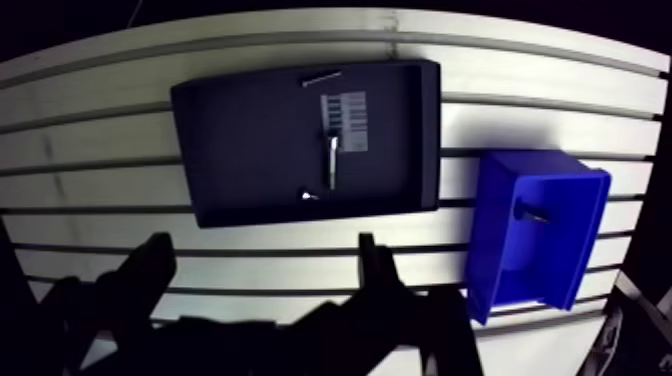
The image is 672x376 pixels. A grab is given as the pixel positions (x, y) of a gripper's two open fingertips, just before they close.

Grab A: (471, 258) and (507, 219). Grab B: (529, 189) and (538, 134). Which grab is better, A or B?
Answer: B

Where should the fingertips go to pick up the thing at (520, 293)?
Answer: [[464, 242], [512, 235]]

